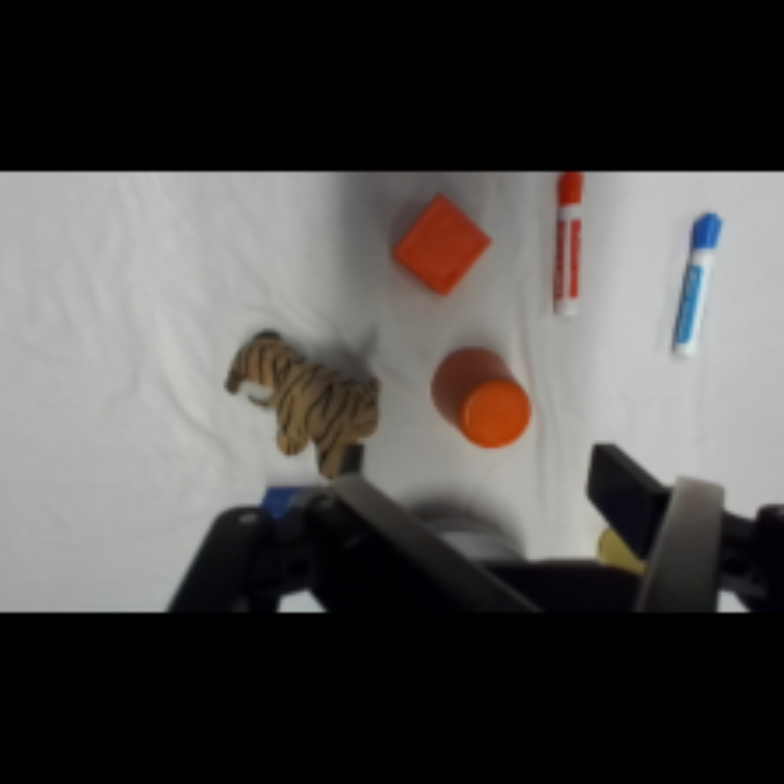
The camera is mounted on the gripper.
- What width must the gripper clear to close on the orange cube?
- 5.1 cm
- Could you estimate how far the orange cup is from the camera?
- 32.8 cm
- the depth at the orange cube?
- 32.9 cm
